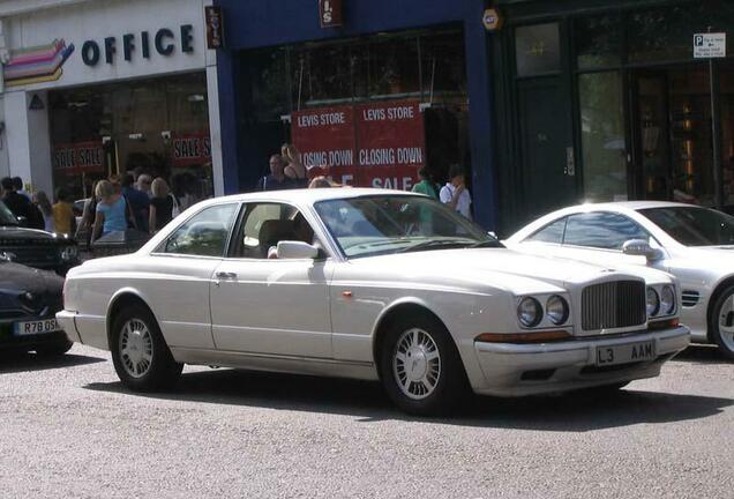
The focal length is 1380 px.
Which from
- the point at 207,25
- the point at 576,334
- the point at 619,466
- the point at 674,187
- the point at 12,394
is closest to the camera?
the point at 619,466

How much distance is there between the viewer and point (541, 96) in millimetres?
20672

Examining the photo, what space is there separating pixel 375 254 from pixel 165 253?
7.21 feet

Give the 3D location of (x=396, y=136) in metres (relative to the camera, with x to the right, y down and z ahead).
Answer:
(0.48, -1.84, 22.59)

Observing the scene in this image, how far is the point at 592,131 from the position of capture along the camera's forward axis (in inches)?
802

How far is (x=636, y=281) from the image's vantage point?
918 cm

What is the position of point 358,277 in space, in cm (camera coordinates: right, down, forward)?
(-6, 19, 951)

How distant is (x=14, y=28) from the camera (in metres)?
28.9

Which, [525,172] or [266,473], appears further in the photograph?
[525,172]

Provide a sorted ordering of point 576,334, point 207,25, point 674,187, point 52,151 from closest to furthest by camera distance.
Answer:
point 576,334
point 674,187
point 207,25
point 52,151

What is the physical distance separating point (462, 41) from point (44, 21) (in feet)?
34.4

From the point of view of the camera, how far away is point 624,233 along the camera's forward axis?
12727mm

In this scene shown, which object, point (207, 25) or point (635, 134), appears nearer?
point (635, 134)

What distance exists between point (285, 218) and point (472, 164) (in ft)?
37.1

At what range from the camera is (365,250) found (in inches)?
388

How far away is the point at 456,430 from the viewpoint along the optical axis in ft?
28.8

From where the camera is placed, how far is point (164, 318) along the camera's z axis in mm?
10875

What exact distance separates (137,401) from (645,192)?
1106cm

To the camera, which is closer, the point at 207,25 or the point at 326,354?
the point at 326,354

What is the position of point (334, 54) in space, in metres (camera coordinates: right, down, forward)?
(-0.56, -3.30, 23.41)

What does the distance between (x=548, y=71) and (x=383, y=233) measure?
11141 millimetres

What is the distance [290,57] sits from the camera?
947 inches

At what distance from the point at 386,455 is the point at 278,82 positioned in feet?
55.6
